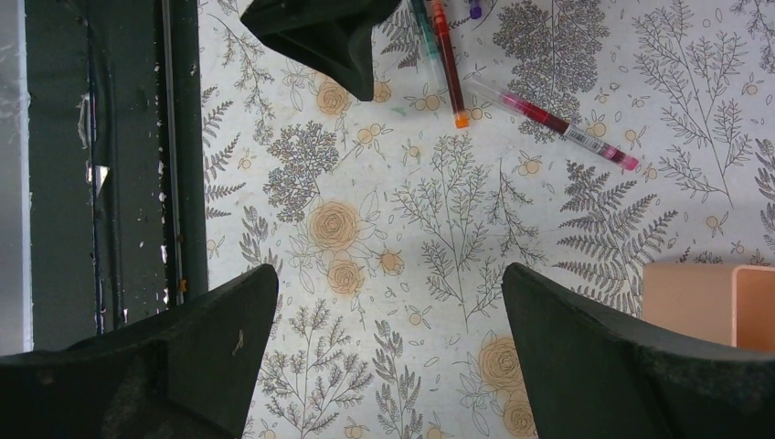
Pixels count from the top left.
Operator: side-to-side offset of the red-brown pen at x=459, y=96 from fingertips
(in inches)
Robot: right: 2.1
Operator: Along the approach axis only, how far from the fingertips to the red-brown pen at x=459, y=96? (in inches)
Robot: 7.7
